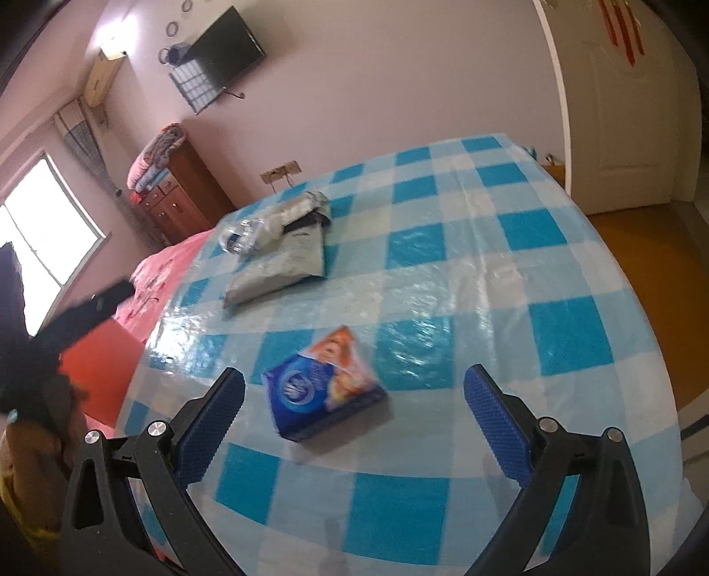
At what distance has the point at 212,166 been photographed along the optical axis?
5.794ft

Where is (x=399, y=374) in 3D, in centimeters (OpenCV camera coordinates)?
(2.8, 5.4, 17.4)

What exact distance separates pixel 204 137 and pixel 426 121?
154.6 centimetres

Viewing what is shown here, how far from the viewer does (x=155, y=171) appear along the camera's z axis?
142.9cm

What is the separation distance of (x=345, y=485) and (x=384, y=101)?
146.2 centimetres

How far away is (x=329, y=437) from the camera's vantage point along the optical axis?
0.161 m

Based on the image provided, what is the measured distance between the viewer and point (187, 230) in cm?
203.2

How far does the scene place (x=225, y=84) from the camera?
1096 millimetres

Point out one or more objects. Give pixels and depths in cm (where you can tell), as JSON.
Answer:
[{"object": "table", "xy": [510, 275], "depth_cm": 18.7}, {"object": "crushed bottle", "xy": [244, 235], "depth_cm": 32.2}, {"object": "blue tissue pack", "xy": [324, 390], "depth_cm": 15.7}, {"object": "orange bin", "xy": [100, 359]}, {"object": "grey-looking packet", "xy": [279, 270], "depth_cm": 26.6}]

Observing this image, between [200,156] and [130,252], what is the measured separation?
1.330 metres

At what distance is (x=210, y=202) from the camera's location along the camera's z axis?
185.6 cm

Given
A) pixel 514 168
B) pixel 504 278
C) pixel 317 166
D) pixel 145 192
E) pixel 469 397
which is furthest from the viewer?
pixel 145 192

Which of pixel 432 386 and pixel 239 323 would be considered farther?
pixel 239 323

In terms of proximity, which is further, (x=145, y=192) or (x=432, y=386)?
(x=145, y=192)

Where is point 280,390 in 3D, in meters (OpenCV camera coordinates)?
(-0.051, 0.064, 0.169)

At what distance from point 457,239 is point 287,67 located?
1.481 metres

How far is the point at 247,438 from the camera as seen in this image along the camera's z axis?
17.9 cm

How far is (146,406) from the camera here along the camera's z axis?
24.8cm
